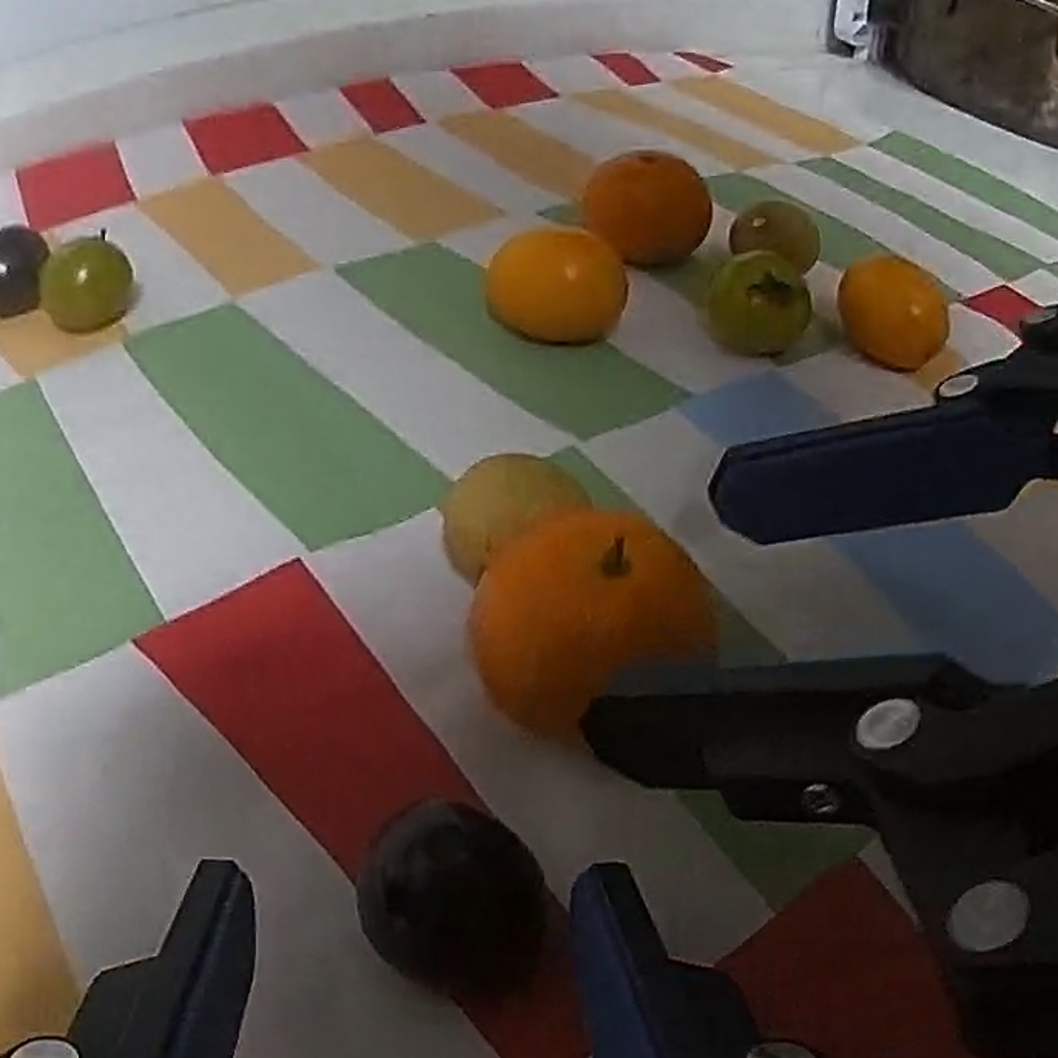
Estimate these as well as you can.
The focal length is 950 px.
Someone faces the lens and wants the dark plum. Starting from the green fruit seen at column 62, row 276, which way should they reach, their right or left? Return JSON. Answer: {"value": "left"}
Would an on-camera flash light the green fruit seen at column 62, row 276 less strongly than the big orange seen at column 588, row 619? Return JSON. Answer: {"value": "yes"}
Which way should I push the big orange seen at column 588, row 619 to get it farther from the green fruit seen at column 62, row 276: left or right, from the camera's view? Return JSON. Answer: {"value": "right"}
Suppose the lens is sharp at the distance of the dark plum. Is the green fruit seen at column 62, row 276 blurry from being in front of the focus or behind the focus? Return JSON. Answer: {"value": "behind the focus"}
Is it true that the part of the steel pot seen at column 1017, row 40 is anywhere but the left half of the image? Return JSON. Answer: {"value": "yes"}
